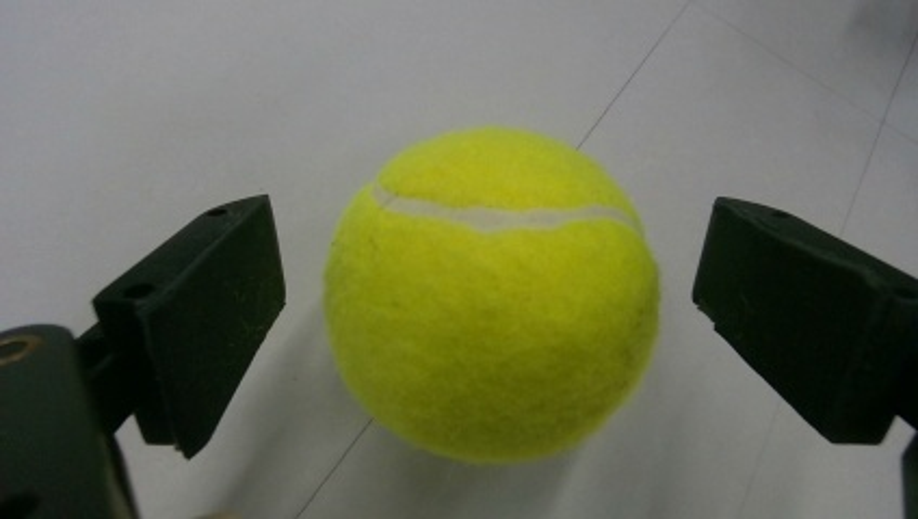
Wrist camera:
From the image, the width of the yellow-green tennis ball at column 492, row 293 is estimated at 5.9 cm.
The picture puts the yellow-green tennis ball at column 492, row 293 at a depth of 7.0 cm.
